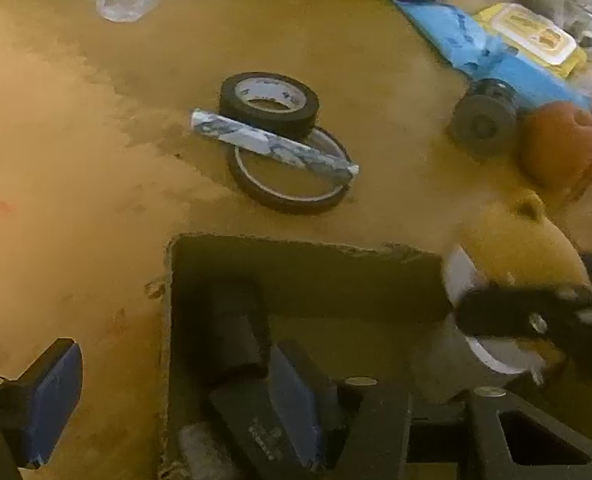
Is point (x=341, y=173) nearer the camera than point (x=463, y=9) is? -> Yes
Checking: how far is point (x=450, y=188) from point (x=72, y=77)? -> 30.7 centimetres
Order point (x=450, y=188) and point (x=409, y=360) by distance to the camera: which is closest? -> Point (x=409, y=360)
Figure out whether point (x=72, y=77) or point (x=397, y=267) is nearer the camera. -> Point (x=397, y=267)
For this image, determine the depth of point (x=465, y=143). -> 48.6 centimetres
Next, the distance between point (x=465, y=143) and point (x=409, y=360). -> 22.2 centimetres
